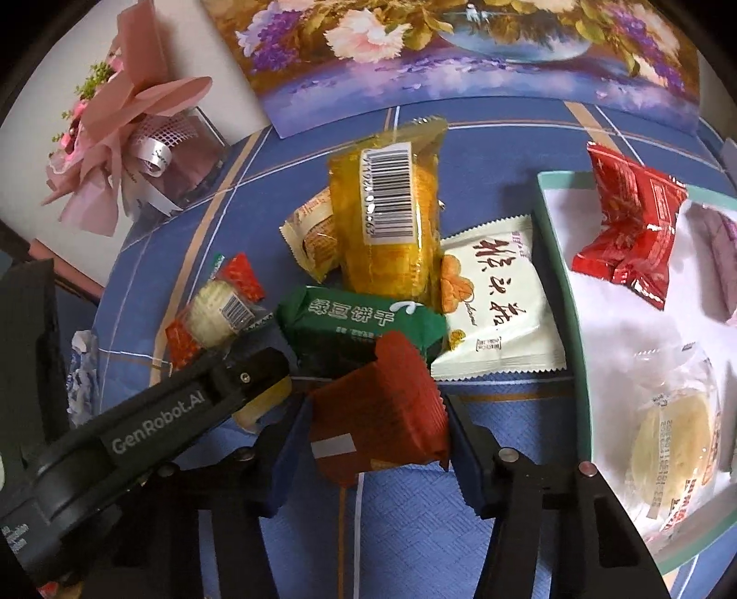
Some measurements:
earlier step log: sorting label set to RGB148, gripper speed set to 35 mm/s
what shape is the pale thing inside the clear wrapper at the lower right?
round and flat
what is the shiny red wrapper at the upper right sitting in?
a white tray with a teal rim
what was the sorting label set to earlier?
the sorting label was set to RGB148.
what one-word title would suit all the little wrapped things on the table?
snacks
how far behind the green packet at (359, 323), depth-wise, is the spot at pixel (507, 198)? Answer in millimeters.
Roughly 43 mm.
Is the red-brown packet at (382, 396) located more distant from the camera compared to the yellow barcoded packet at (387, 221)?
No.
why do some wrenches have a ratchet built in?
so you can keep turning a fastener without lifting the wrench off and resetting it each time.
